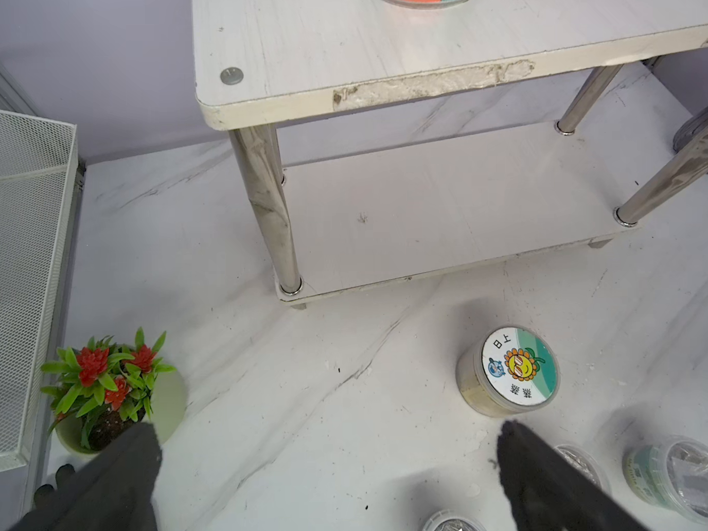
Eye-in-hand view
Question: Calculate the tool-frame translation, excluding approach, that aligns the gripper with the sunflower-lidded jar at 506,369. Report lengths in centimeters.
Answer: You'd move 18.3cm right and 18.4cm down.

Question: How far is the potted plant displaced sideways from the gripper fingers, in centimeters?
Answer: 19.7cm left to line up with the potted plant.

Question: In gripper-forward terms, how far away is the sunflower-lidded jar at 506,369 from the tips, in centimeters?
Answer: 20.7cm more.

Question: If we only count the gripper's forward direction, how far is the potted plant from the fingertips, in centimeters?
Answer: The potted plant is 15.4cm ahead.

